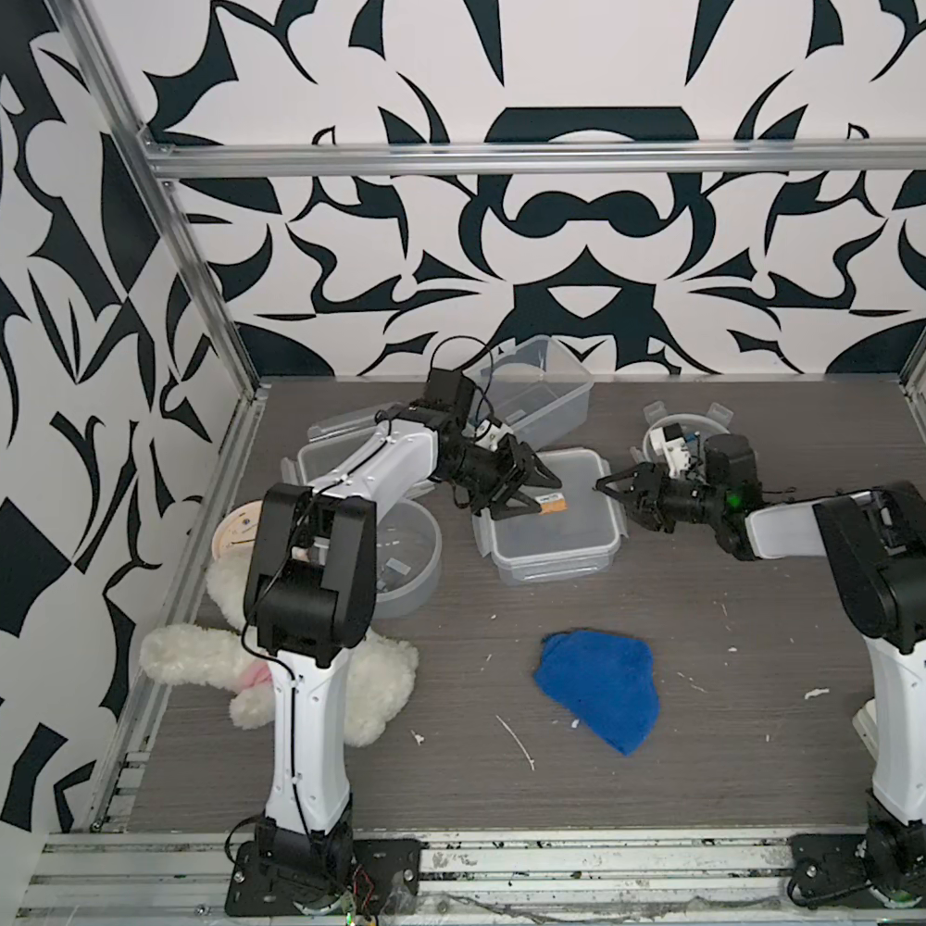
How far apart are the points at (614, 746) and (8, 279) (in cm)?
83.1
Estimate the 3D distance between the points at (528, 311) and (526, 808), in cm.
73.4
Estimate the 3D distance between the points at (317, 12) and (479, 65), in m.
0.193
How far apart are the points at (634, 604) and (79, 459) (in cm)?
72.0
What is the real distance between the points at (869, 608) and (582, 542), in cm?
41.0
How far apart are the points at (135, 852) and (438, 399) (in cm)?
60.5
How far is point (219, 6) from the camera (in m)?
0.813
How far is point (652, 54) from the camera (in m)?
0.856
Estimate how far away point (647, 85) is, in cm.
88.7
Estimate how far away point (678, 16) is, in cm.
82.3
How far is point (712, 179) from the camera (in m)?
0.994
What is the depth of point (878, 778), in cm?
67.8
